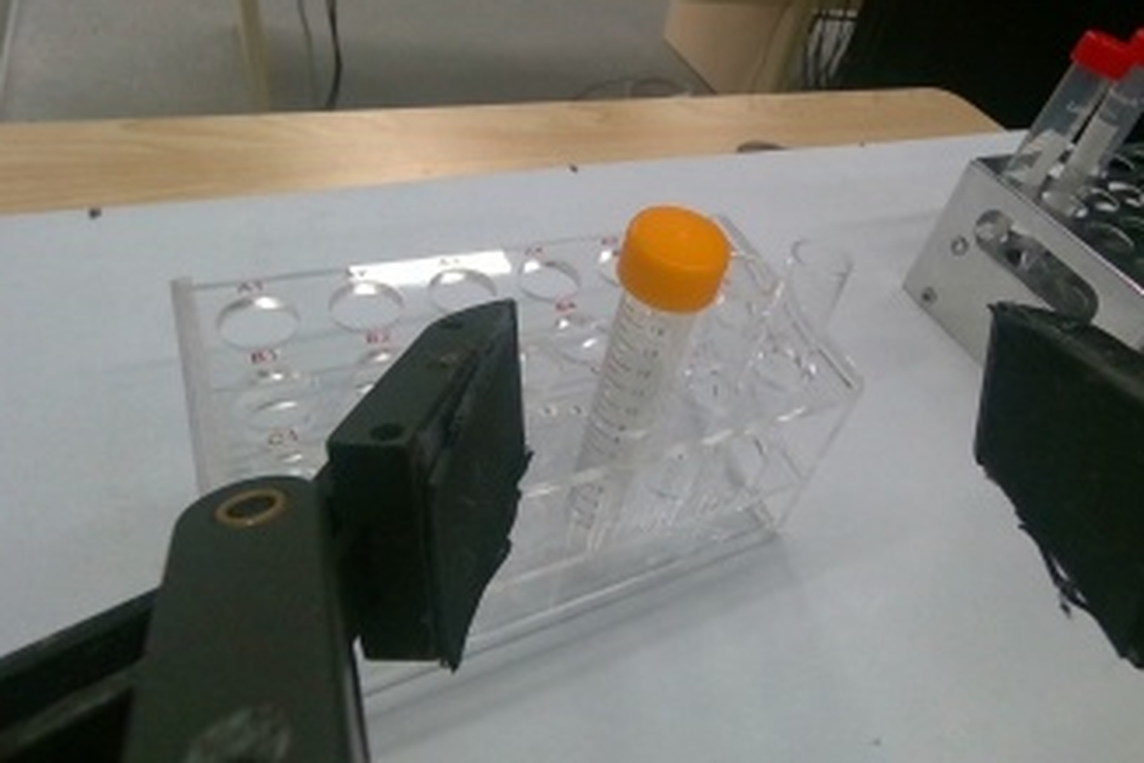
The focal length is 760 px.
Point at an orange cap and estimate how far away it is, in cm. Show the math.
Pixel: (676, 250)
Edge pixels: (623, 243), (722, 276)
Apparent span = √((722 - 623)² + (276 - 243)²) = 104 px
True span ≈ 2.0 cm
Depth = focal length × true span / apparent span = 760 × 2.0 / 104 = 14.6 cm
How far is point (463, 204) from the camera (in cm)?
34.0
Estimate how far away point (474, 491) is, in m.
0.081
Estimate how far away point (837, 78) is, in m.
1.545
